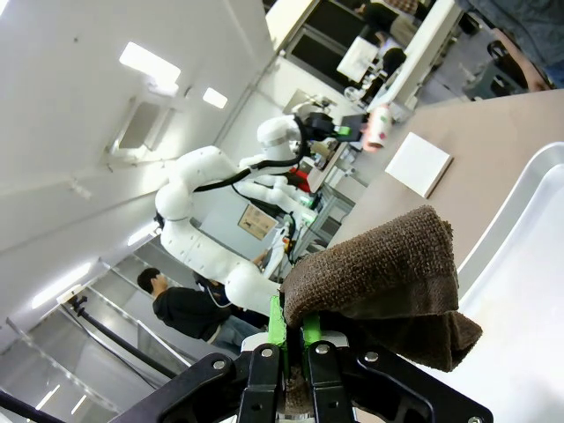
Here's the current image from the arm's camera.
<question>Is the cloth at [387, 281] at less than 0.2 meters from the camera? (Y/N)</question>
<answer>Y</answer>
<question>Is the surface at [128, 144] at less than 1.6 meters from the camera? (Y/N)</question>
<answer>N</answer>
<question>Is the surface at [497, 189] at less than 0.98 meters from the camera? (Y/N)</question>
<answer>Y</answer>
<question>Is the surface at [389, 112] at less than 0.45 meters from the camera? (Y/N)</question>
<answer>N</answer>
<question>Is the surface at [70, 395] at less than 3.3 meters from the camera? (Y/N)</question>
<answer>Y</answer>
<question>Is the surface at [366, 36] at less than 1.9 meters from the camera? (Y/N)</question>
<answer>N</answer>
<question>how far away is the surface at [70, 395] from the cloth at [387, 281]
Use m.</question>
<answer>3.07 meters</answer>
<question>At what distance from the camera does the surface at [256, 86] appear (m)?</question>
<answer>5.77 meters</answer>
